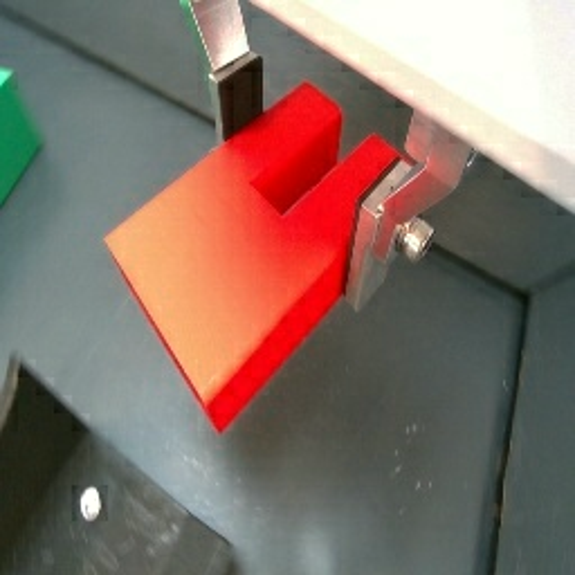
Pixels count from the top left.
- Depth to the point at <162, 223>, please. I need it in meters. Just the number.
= 0.13
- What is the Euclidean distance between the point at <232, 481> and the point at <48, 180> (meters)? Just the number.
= 0.24
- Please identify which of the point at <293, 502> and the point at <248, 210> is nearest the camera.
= point at <248, 210>
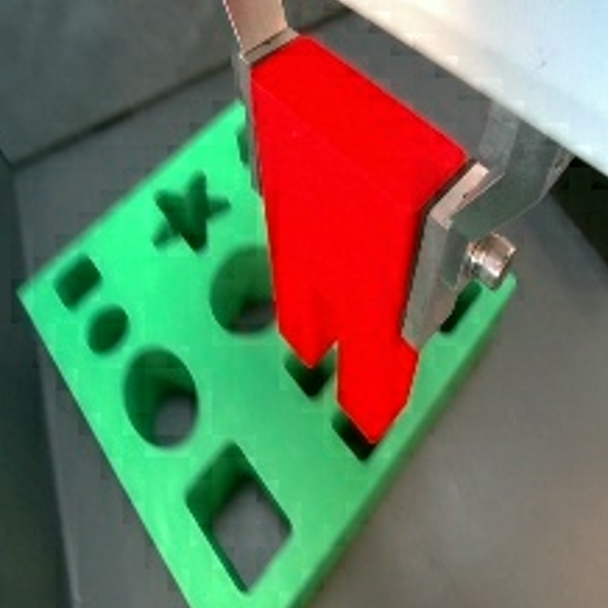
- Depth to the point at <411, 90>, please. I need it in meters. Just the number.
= 0.42
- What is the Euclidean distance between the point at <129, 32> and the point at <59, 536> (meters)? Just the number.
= 0.33
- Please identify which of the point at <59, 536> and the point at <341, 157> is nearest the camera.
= point at <341, 157>
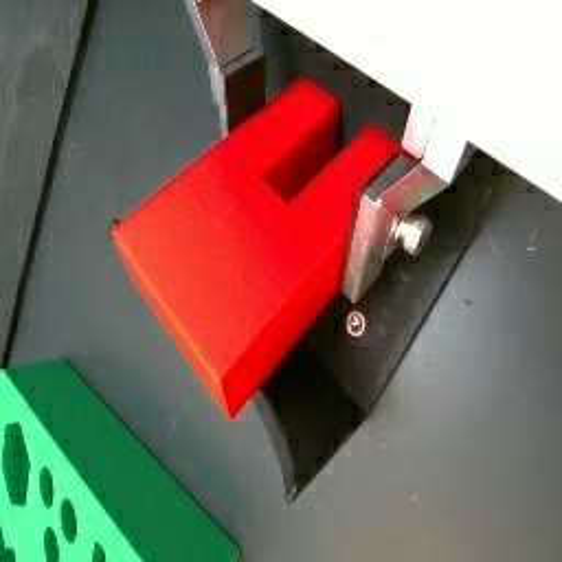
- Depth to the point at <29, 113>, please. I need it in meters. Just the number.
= 0.31
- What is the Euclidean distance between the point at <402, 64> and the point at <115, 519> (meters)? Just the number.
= 0.23
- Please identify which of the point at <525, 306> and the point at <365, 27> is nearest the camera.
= point at <365, 27>
